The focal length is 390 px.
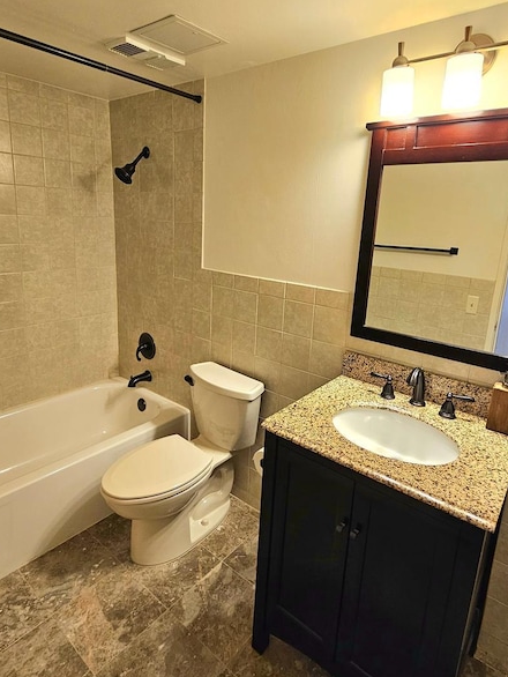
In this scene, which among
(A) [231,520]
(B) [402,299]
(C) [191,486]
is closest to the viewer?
(B) [402,299]

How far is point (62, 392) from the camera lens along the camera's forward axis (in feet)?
8.39

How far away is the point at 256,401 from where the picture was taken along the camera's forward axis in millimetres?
1961

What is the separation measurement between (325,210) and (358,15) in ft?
2.18

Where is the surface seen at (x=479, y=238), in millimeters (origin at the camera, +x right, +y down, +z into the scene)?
(758, -341, 1301)

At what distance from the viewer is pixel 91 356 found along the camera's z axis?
2666 millimetres

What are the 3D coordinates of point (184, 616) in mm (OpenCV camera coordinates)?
(-278, 1089, 1650)

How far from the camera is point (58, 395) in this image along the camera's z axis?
8.24 ft

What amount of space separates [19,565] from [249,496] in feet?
3.68

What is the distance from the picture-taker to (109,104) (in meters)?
2.31

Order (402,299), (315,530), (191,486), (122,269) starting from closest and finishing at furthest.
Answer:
1. (315,530)
2. (402,299)
3. (191,486)
4. (122,269)

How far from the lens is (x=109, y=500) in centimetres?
166

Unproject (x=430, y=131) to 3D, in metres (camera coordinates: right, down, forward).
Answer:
(0.61, -0.72, 1.30)

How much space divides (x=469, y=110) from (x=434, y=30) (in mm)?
308

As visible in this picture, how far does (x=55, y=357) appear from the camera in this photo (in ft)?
8.15

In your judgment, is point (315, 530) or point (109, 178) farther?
point (109, 178)

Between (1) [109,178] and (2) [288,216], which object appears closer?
(2) [288,216]

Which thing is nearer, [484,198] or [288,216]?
[484,198]

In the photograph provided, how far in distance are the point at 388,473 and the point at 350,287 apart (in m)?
0.79

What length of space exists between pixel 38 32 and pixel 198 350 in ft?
5.25

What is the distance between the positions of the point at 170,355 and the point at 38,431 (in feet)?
3.01

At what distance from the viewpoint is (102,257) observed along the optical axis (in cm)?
254

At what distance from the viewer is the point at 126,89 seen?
206cm
